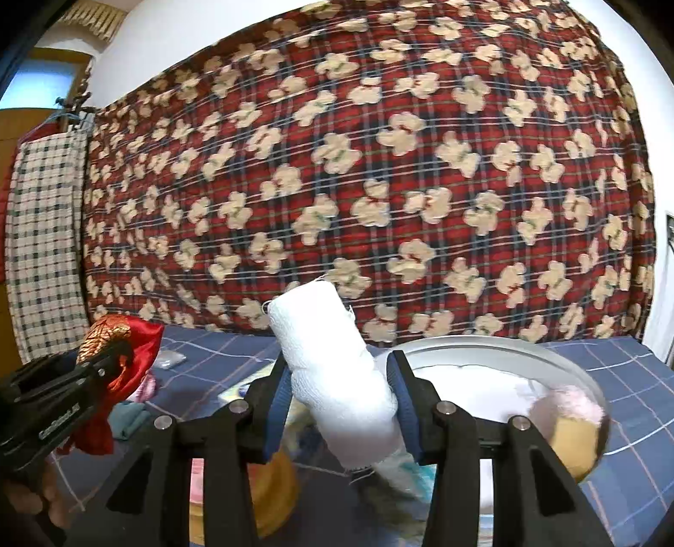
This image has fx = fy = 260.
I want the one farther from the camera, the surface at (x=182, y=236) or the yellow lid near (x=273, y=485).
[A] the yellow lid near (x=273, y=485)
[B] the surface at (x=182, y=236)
[B]
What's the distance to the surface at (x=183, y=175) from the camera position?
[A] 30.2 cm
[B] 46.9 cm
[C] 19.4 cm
[B]
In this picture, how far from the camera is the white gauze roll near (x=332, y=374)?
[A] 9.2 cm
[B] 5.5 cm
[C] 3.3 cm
[A]
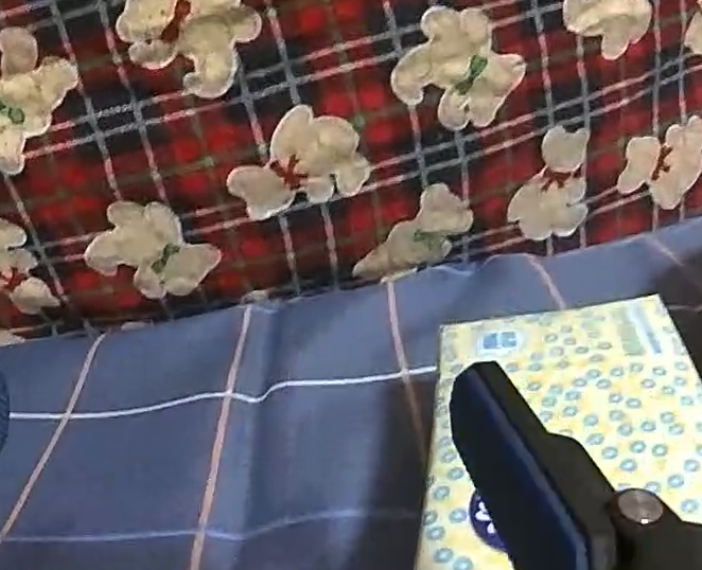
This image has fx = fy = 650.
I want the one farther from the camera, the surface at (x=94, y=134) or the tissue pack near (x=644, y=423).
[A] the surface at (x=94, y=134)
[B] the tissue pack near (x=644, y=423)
[A]
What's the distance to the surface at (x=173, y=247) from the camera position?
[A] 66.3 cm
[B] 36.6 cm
[B]
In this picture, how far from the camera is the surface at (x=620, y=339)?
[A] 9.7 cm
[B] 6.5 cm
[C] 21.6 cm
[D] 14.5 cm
[C]
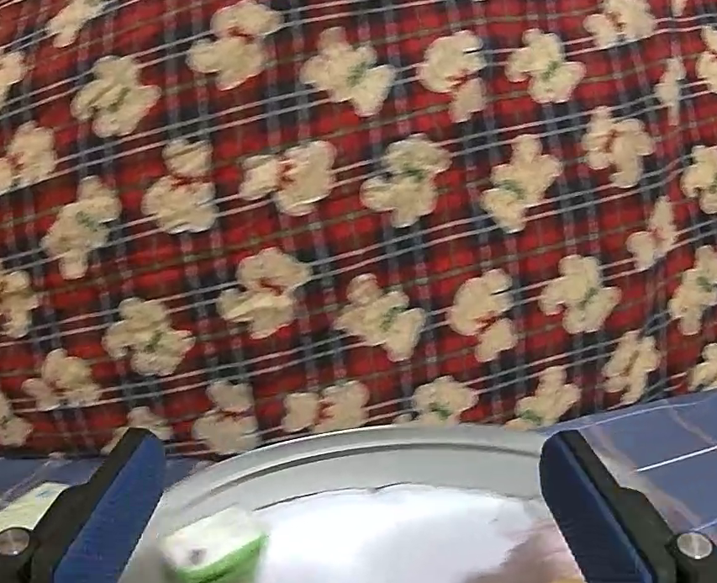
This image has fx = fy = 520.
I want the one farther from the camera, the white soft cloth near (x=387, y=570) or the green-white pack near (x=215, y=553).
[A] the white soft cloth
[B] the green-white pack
[A]
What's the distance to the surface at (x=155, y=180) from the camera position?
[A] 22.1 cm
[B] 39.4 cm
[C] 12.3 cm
[B]
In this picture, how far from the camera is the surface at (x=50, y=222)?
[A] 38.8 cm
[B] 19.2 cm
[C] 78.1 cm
[A]
